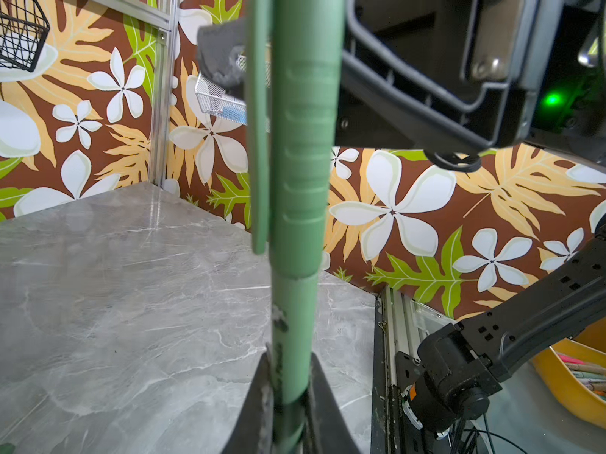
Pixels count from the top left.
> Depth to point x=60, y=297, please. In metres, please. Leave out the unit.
0.357
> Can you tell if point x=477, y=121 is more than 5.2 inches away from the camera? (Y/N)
N
